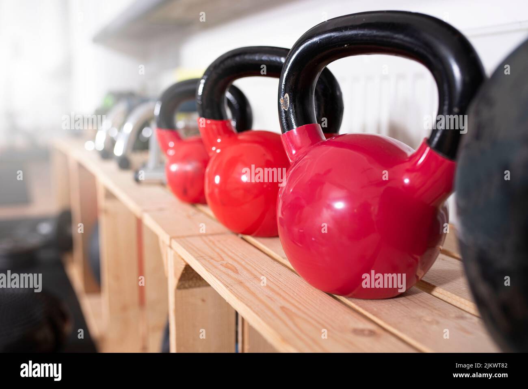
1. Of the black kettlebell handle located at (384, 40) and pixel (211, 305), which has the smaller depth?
the black kettlebell handle located at (384, 40)
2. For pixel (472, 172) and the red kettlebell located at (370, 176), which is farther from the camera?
the red kettlebell located at (370, 176)
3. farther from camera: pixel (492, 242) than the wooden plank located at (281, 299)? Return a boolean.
false
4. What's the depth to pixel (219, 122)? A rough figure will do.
0.99 m
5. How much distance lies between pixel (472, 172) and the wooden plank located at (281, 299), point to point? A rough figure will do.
0.26 m
